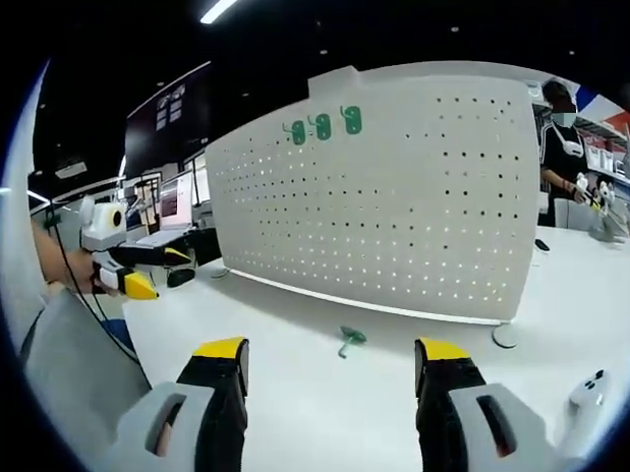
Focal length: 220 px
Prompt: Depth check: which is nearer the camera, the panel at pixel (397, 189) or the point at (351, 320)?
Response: panel at pixel (397, 189)

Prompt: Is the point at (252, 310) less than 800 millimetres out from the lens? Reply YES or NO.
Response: YES

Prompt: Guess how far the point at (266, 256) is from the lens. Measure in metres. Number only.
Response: 0.485

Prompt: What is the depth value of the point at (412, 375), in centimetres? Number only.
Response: 20.3

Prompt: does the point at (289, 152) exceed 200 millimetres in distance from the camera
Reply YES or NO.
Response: YES

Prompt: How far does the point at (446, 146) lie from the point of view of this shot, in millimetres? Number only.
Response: 226

